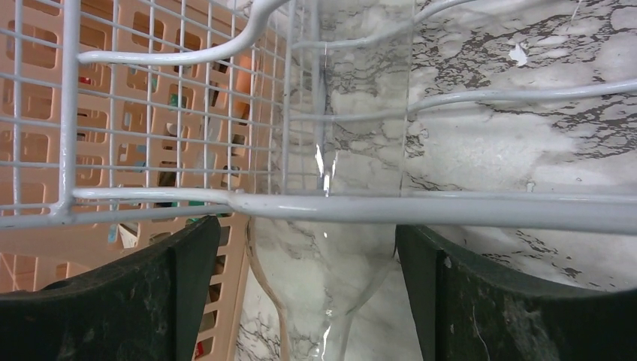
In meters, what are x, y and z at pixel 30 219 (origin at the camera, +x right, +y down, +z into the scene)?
(-0.079, 0.010, 0.088)

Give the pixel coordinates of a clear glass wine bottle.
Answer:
(330, 278)

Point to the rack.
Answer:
[451, 210]

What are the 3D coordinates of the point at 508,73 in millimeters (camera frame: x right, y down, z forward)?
(82, -47, 140)

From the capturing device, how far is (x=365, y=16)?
18.3 centimetres

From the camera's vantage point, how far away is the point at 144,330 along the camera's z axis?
86 mm

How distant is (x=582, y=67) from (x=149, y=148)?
19.2 cm

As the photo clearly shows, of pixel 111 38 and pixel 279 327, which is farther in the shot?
pixel 279 327

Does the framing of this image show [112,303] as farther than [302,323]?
No

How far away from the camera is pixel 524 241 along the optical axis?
0.135 metres

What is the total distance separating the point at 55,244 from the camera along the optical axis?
145mm

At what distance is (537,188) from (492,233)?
0.026 m

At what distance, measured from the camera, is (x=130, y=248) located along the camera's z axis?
0.562 ft

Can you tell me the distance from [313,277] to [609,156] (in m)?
0.152

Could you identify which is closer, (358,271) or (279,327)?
(358,271)

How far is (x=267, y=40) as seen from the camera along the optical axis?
0.208 meters

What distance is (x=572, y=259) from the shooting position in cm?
12.5

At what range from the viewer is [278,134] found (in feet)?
0.706

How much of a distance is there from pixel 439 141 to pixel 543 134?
42 mm
